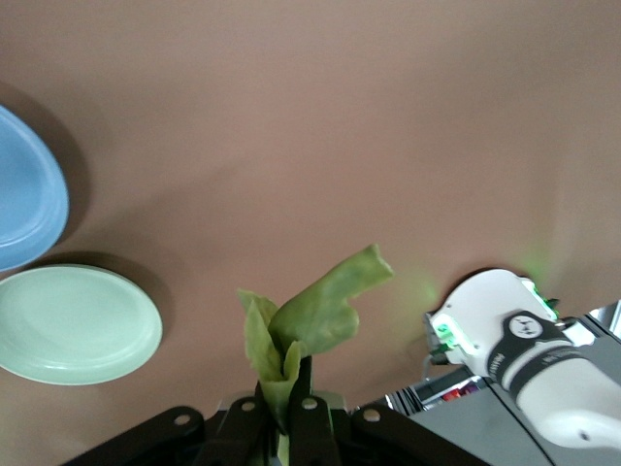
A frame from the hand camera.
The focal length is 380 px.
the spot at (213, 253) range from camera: 18.5 inches.
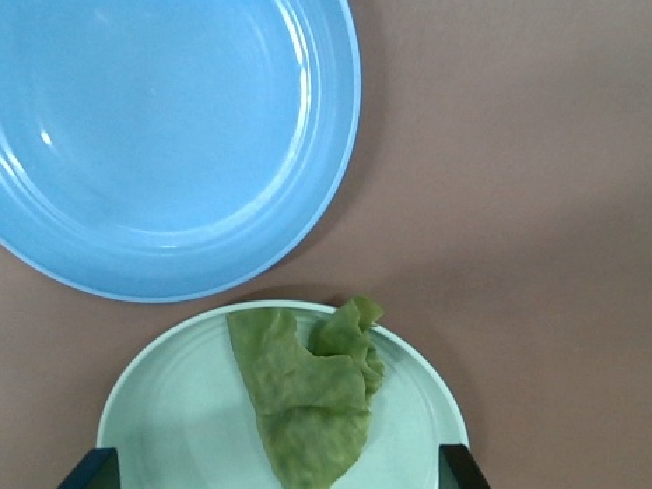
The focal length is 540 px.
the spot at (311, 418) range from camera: 10.9 inches.
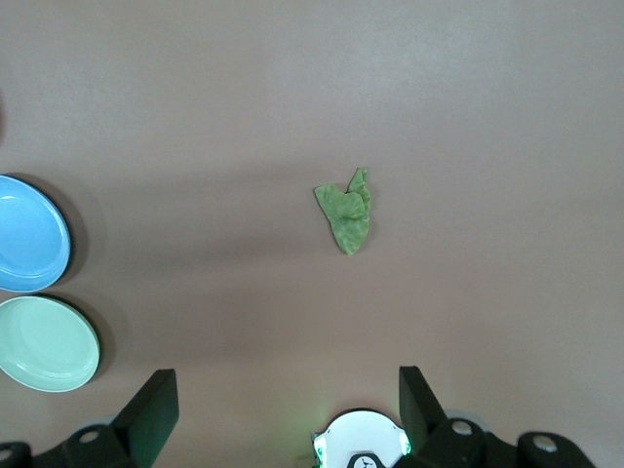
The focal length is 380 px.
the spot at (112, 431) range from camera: 4.3 inches.
